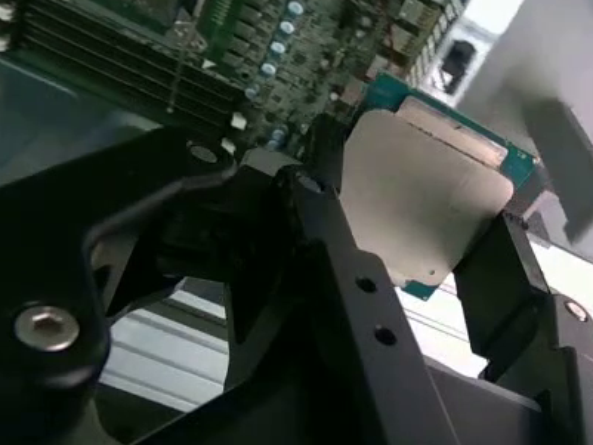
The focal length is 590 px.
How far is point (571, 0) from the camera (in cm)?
35.4
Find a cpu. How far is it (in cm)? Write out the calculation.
Position in the image: (420, 195)
Edge pixels: (343, 150), (481, 231)
Apparent span = √((481 - 343)² + (231 - 150)²) = 160 px
Actual span ≈ 4.2 cm
Depth = focal length × actual span / apparent span = 590 × 4.2 / 160 = 15.5 cm
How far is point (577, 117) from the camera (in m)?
0.393
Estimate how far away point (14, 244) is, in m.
0.070
